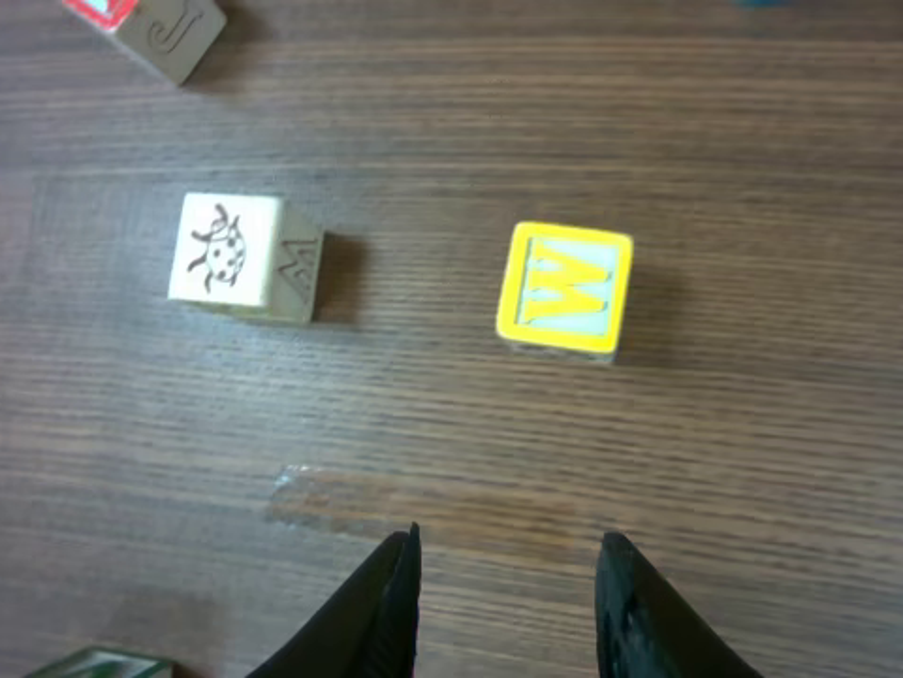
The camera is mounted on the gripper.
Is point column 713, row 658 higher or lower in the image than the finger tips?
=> lower
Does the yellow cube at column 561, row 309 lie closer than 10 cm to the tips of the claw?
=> yes
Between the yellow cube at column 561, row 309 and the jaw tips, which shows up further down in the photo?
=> the jaw tips
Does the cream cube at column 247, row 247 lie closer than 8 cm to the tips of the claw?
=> no
